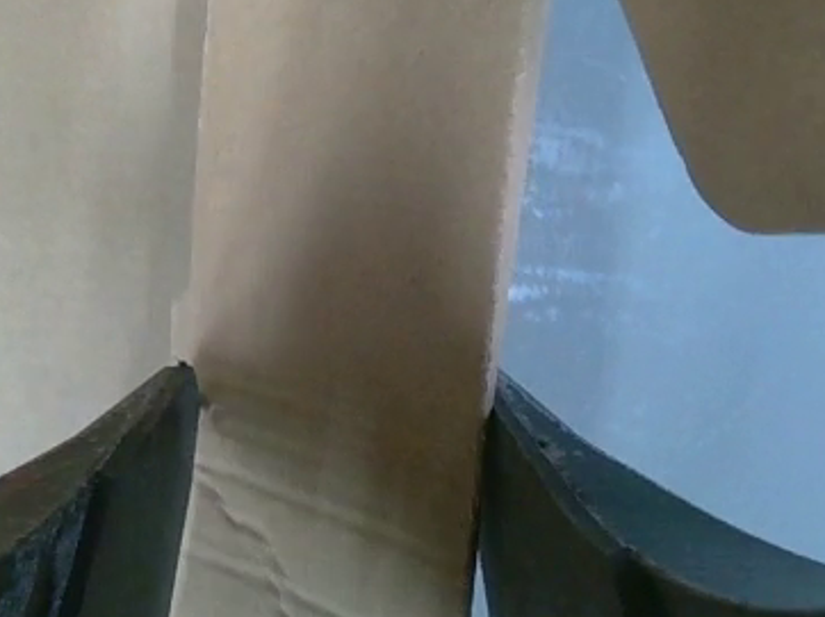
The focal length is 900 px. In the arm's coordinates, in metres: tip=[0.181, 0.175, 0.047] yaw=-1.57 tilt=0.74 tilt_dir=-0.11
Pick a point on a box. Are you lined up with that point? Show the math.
Box: pixel (76, 48)
Going straight down, the gripper lands at: (330, 383)
Offset right in the picture: about -0.045 m
Offset up in the picture: about 0.057 m
Picture right, in the arm's axes = (cos(yaw), sin(yaw)) = (cos(-1.57), sin(-1.57)) = (0.001, -1.000)
Picture up, in the arm's axes = (-sin(yaw), cos(yaw)) = (1.000, 0.001)
Move = offset right * picture right + offset up * picture up = -0.045 * (0.001, -1.000) + 0.057 * (1.000, 0.001) = (0.057, 0.045) m
New position = tip + move = (0.181, 0.175) + (0.057, 0.045) = (0.238, 0.220) m
Length of the move = sqrt(0.057^2 + 0.045^2) = 0.073 m
Lined up (within 0.02 m)? 0.073 >= 0.02, so no
